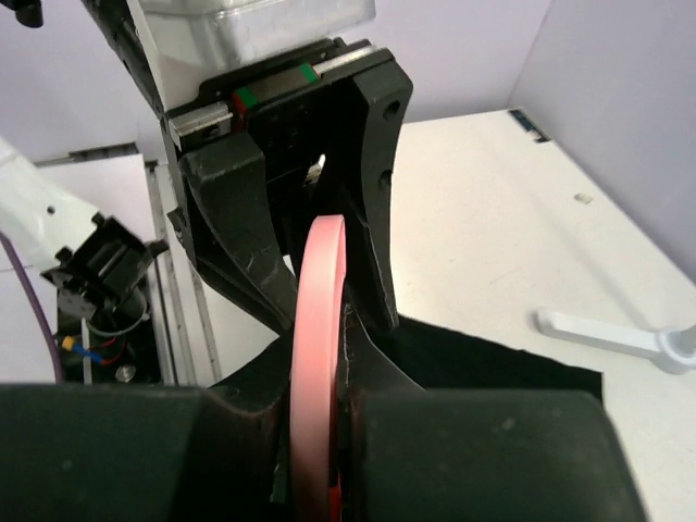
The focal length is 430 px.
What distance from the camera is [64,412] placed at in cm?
3.3

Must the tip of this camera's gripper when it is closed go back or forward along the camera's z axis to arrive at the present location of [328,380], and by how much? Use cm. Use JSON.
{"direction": "back", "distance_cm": 7.1}

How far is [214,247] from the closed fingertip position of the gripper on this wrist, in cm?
6.8

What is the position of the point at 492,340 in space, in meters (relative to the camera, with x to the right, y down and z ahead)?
(0.186, 0.095, 0.549)

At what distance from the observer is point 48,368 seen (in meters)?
0.465

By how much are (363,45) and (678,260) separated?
2.461 feet

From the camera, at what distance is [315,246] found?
0.310ft

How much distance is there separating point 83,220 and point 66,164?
33.5cm

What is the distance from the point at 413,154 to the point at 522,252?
0.855 feet

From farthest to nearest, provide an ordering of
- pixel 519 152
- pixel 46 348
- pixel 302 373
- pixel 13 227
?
pixel 519 152 > pixel 46 348 > pixel 13 227 > pixel 302 373

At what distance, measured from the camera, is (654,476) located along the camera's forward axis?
46.7 centimetres

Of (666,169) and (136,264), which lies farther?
(666,169)

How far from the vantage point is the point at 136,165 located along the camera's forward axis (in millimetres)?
663

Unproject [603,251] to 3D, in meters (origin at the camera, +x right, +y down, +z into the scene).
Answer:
(0.405, -0.025, 0.671)

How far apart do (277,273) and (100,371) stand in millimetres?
400

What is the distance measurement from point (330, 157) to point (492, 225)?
0.551 meters

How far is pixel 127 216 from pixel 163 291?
13.7cm

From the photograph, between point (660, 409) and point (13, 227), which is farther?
point (660, 409)

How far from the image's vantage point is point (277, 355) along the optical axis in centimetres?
9.6

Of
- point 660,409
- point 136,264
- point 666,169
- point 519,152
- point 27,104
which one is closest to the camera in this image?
point 136,264

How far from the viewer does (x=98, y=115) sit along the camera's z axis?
0.627 m

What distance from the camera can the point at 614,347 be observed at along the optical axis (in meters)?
0.555

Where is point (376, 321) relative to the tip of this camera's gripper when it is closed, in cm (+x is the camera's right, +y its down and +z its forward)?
(2.1, 1.1, 7.2)

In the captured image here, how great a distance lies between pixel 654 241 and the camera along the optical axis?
2.329ft

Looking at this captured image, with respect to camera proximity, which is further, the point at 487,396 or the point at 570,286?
the point at 570,286

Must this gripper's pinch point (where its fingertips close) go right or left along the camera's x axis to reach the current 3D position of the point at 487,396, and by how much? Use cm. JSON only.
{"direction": "right", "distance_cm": 1.8}

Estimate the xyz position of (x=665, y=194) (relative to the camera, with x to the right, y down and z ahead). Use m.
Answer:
(0.510, -0.118, 0.677)
